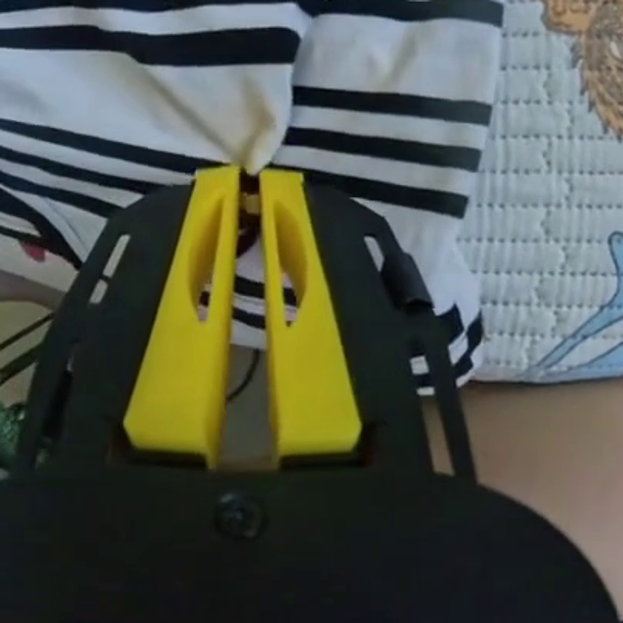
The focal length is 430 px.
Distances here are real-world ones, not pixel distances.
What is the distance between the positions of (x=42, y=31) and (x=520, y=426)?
30.2 cm

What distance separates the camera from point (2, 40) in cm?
16.4

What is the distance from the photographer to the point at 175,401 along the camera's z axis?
68mm

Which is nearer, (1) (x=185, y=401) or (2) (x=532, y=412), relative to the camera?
(1) (x=185, y=401)

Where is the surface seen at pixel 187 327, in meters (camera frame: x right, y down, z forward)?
(-0.022, 0.003, 0.077)

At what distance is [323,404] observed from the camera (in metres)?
0.071

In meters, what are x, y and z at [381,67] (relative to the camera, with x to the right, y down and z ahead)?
(0.028, -0.087, 0.140)

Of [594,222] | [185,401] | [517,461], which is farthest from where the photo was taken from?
[517,461]

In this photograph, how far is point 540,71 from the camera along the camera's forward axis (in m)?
0.139

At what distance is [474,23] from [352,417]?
0.137m

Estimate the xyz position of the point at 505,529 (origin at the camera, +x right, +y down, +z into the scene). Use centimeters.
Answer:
(2.7, 3.1, 5.6)

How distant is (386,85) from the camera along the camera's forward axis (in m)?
0.142

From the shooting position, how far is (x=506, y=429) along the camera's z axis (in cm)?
19.3

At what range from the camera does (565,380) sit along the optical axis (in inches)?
7.05

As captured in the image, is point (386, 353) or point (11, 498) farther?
point (386, 353)

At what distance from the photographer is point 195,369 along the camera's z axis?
0.072m

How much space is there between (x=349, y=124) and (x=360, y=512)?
0.134 metres

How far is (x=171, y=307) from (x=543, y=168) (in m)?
0.148

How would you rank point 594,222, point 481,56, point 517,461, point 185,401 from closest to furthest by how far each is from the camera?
point 185,401
point 481,56
point 594,222
point 517,461

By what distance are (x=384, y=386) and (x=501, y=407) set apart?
0.148m

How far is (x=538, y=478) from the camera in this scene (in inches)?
7.23

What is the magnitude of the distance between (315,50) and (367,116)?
0.033 metres

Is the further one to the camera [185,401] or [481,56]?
[481,56]
